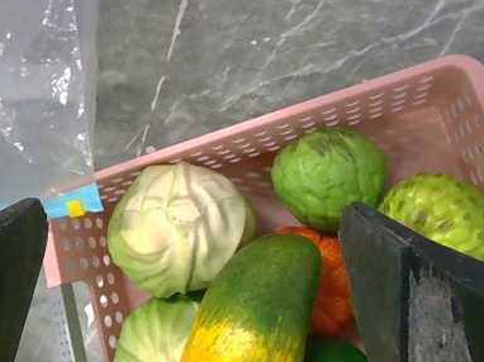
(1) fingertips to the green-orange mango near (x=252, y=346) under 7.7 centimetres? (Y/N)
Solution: N
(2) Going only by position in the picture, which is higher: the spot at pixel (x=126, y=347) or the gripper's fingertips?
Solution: the gripper's fingertips
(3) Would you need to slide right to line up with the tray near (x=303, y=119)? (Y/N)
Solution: Y
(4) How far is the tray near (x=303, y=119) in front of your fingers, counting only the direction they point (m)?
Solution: 0.132
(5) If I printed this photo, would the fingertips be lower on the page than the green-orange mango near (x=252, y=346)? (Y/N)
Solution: N
